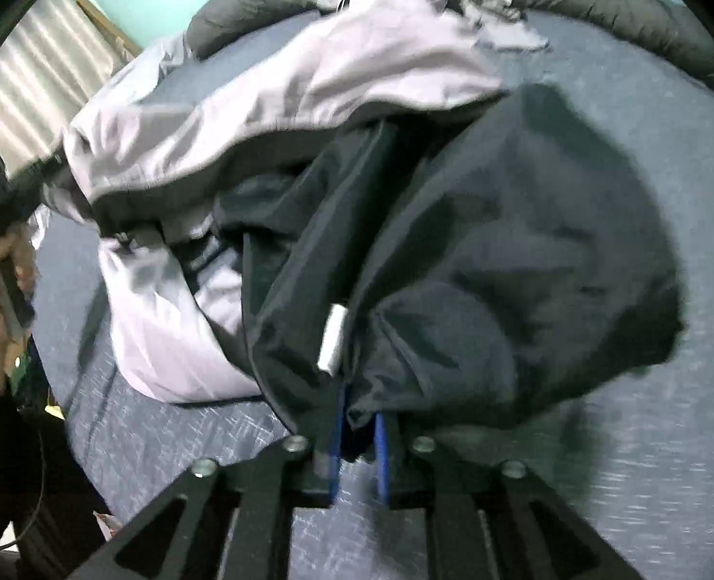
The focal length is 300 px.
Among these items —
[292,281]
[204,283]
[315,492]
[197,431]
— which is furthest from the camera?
[204,283]

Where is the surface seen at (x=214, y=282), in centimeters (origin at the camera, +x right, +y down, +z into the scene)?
(-10.3, -0.7, 19.8)

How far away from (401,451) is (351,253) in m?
0.092

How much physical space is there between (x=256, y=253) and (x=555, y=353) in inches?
6.14

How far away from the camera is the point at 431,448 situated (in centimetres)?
7.2

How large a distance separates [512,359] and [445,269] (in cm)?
4.7

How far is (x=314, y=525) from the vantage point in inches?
4.56

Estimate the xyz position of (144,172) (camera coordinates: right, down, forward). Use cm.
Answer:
(-19.1, -11.2, 20.2)

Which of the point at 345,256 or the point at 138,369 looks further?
the point at 138,369

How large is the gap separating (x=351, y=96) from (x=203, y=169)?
13.6cm

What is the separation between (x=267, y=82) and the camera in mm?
198

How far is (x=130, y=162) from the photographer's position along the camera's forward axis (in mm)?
194

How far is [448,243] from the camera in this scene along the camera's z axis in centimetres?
12.8

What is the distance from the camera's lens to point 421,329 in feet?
0.358

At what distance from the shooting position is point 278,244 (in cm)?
16.7

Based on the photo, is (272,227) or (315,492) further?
(272,227)

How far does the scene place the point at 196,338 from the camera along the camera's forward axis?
0.160m

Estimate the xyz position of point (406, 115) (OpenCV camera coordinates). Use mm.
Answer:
(30, -108, 159)

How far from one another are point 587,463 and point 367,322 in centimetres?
14.3

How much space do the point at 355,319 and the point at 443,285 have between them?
0.126 feet

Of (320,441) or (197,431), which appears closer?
(320,441)

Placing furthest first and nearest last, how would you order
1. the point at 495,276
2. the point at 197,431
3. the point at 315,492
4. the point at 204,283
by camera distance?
the point at 204,283 > the point at 197,431 > the point at 495,276 > the point at 315,492

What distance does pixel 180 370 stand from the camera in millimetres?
164
